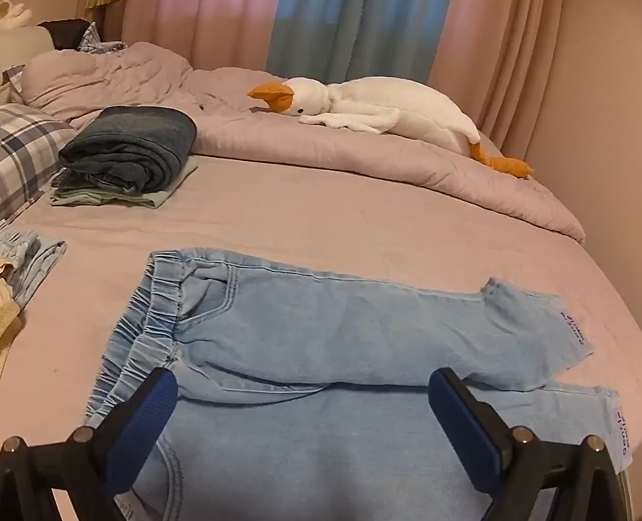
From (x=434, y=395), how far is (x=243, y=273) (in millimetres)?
227

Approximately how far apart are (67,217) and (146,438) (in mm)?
435

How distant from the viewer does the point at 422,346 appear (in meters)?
0.257

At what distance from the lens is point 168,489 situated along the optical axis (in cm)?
13.6

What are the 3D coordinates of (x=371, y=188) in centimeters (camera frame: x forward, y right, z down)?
(59.2, 10.1, -14.6)

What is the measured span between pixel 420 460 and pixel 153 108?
62.7cm

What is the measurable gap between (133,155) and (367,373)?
0.403 m

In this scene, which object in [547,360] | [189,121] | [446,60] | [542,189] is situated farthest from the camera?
[446,60]

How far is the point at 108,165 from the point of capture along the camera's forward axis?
0.330 meters

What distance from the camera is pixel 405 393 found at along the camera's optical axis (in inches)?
9.43

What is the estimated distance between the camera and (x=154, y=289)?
0.231 metres

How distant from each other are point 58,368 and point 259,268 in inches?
8.81

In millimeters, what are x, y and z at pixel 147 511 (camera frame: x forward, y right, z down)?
(118, -111, 160)

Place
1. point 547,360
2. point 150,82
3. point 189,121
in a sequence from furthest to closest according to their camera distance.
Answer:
1. point 150,82
2. point 189,121
3. point 547,360

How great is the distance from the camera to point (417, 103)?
0.736m

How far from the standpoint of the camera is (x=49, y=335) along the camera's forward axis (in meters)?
0.194

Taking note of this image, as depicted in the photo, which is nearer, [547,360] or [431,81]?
[547,360]

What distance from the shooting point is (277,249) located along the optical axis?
1.217ft

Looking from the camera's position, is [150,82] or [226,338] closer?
[226,338]

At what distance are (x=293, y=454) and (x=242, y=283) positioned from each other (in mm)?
164

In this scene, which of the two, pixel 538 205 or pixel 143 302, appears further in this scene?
pixel 538 205

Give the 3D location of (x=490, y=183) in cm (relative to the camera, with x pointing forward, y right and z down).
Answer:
(69.2, 44.8, -21.2)

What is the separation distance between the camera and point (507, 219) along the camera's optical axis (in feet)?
2.253
